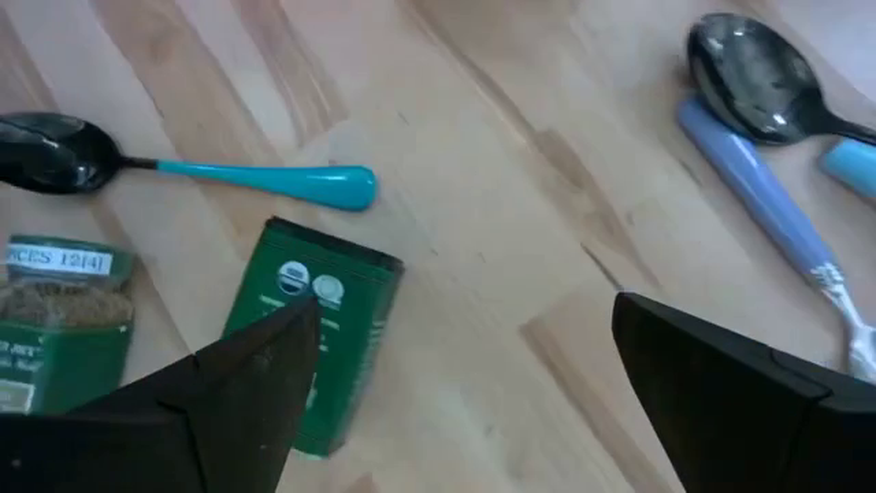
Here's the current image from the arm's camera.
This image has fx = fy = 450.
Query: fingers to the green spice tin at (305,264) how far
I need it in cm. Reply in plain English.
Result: roughly 9.2 cm
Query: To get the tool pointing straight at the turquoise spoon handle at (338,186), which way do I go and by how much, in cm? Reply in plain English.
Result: Approximately 5.6 cm left and 0.8 cm up.
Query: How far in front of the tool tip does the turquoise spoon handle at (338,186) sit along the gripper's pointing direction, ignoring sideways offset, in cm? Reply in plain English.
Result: Around 10.6 cm forward.
